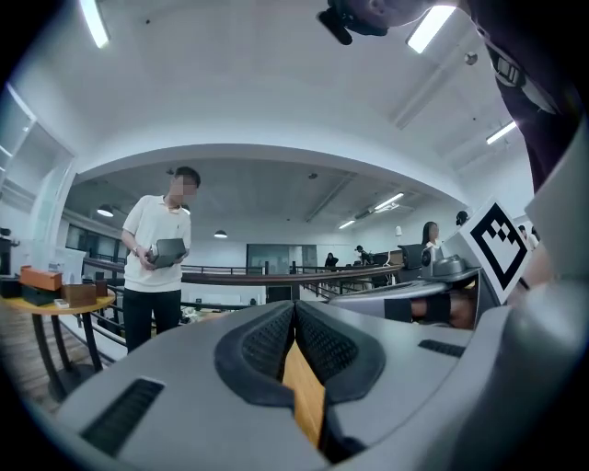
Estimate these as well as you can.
### Work out how much farther the spot at pixel [261, 259] lies from the camera than the spot at pixel [414, 222] does.
Around 2.05 metres, I think.

### What distance is there between the spot at pixel [343, 208] and the spot at pixel [304, 222]?
~2.18 metres

### Estimate the camera's range to the spot at pixel [369, 196].
4.96 metres or so.

### Distance of the spot at pixel [283, 174] from the lens?
Looks like 3.95 metres.

### Tell me how far into the scene the spot at pixel [343, 208] sits, measured from the camera.
I'd say 6.00 metres.

### Checking: how far is the spot at pixel [304, 222] from my camera right now?
I'd say 7.24 metres.

### Compute the depth of the spot at pixel [376, 166] in camera coordinates.
The spot at pixel [376, 166] sits about 1.56 metres away.

### distance the spot at pixel [283, 174] and the spot at pixel [261, 259]
4.24 metres or so.

